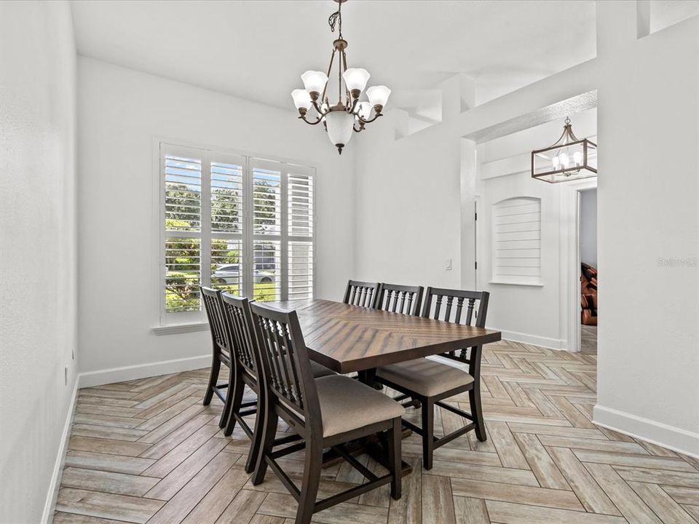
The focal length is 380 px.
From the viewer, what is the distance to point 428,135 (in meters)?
4.10

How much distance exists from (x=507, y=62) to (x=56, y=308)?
3.87 meters

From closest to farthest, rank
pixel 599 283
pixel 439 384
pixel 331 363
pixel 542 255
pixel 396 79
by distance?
pixel 331 363
pixel 439 384
pixel 599 283
pixel 396 79
pixel 542 255

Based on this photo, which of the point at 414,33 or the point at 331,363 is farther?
the point at 414,33

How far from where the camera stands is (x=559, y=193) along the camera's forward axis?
4.69 meters

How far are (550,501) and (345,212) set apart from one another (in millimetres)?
3879

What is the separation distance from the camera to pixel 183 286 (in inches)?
153

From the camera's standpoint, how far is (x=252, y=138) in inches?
170

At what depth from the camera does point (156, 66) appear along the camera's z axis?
11.7ft

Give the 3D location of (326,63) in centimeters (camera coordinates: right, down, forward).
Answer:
(-21, -182, 350)

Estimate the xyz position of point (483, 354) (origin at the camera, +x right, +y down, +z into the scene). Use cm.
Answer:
(161, 111, 460)

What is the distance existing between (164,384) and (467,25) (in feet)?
12.9

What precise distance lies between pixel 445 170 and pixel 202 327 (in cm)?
300

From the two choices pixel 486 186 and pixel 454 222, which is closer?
pixel 454 222

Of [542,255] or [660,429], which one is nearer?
[660,429]

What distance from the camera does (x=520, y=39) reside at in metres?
3.08

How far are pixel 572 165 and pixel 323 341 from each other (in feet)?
9.93

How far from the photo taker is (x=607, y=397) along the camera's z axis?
8.48 feet

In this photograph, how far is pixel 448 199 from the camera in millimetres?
3928

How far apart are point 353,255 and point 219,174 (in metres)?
2.00

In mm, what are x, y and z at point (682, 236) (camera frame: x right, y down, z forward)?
(1948, -147, 2236)

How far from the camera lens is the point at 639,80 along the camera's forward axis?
7.89 ft

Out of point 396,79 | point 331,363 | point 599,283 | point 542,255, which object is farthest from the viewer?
point 542,255
